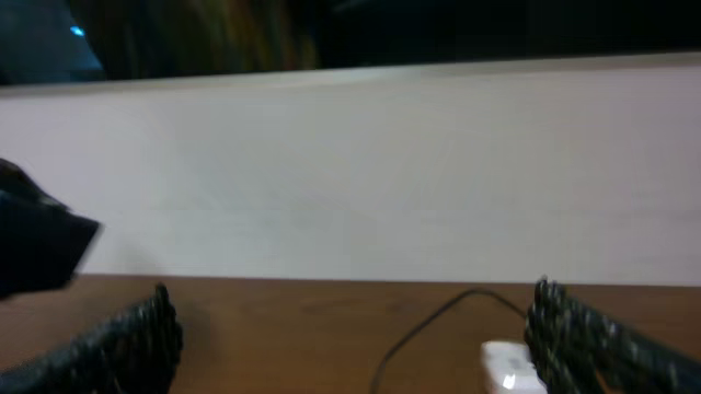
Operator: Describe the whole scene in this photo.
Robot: A brown surface stretches across the bottom of the view, with a broad, plain white panel behind it and a dark area above. Dark, ridged gripper fingers reach in from the lower left and lower right. Near the right finger there are also a small white object and a thin dark cable.
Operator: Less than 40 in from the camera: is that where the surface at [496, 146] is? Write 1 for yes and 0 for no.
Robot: 1
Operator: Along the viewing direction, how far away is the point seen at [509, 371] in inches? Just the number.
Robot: 13.5
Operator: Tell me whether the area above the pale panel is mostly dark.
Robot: Yes, mostly dark.
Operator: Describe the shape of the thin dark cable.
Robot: It bends in a curved arch.
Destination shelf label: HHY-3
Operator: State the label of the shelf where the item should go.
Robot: The destination shelf label is HHY-3.
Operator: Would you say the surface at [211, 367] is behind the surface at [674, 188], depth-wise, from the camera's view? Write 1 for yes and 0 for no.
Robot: 0
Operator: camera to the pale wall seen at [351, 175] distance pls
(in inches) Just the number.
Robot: 24.5
